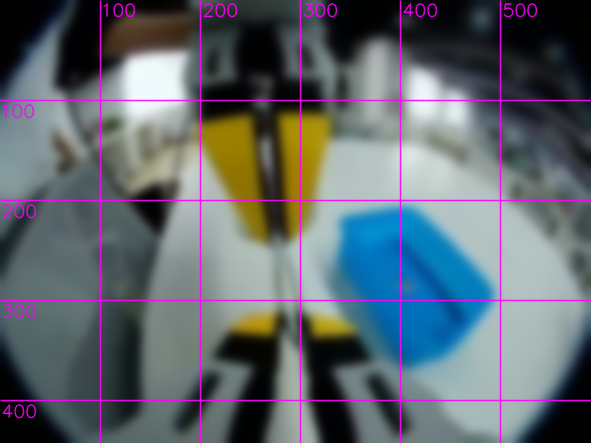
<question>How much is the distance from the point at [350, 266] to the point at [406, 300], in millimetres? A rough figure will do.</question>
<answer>76 millimetres</answer>
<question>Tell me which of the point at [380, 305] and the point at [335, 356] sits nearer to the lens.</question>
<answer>the point at [335, 356]</answer>
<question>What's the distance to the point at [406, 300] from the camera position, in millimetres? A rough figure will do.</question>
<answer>180 millimetres</answer>
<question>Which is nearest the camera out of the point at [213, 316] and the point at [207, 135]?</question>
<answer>the point at [207, 135]</answer>
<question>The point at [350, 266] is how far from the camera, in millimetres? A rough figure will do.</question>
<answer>202 millimetres</answer>
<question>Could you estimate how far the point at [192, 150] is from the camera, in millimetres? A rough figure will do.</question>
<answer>3011 millimetres</answer>
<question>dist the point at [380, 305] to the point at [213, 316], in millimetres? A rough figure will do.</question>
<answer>154 millimetres</answer>
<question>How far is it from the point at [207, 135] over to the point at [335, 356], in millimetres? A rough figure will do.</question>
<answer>95 millimetres</answer>
